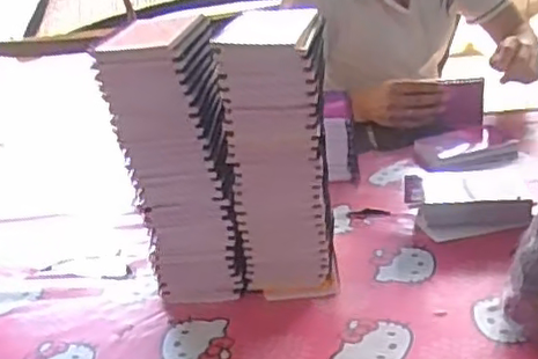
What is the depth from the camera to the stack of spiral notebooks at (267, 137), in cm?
76.4
